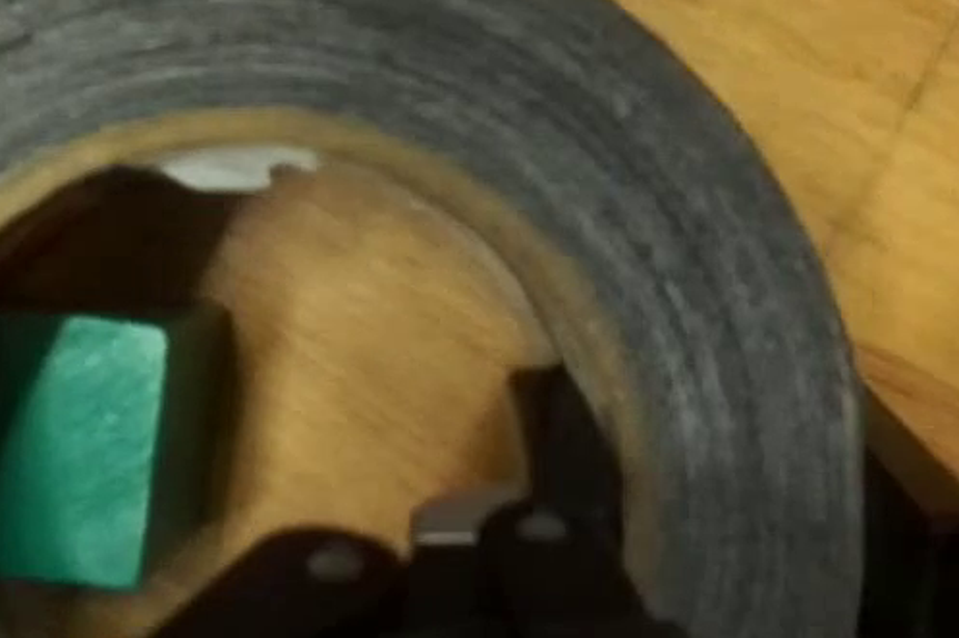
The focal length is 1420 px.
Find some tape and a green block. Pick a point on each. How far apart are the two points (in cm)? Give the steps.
Tape: pixel (170, 24), depth ≈ 14.4 cm
Green block: pixel (83, 399), depth ≈ 16.8 cm
Difference in the image plane ≈ 4.3 cm
Depth difference = 16.8 - 14.4 = 2.4 cm
Straight-line distance = √(difference in the image plane² + depth difference²) = √(4.3² + 2.4²) = 4.9 cm
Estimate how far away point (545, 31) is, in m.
0.15
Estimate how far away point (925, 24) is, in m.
0.18
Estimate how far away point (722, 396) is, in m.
0.15
